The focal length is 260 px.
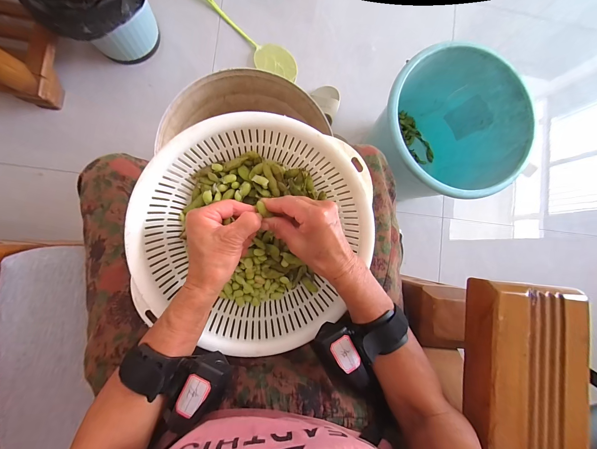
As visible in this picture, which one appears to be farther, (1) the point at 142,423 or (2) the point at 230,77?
(2) the point at 230,77

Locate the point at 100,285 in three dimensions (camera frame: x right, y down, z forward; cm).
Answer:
(-23.7, 7.3, 31.4)

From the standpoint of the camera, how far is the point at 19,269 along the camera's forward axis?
330 mm

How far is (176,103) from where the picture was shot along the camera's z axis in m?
0.434

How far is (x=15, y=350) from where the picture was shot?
32.9 centimetres

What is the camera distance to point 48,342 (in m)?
0.341

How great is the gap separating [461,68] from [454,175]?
28.8 cm

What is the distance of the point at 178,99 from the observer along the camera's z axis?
1.420ft

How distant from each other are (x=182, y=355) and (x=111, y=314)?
0.119 m

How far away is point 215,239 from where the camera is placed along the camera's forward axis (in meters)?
0.258

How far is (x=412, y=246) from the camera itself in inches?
34.13

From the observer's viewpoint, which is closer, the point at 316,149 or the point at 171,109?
the point at 316,149

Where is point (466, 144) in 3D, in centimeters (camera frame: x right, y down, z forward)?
(47.4, -22.6, 73.8)

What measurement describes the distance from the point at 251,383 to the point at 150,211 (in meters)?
0.216

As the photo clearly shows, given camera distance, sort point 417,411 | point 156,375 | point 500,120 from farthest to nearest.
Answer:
point 500,120, point 417,411, point 156,375

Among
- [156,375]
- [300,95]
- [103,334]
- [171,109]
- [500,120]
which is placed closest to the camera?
[156,375]

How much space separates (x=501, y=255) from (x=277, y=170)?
0.895 metres

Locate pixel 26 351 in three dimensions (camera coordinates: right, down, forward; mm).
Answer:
(-346, 161, 333)

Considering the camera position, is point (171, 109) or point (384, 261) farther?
point (171, 109)

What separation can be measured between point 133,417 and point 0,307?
24.7 centimetres

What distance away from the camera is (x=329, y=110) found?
2.581ft

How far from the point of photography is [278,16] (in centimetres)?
85.3

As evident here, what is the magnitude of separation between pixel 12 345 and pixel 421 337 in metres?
0.539
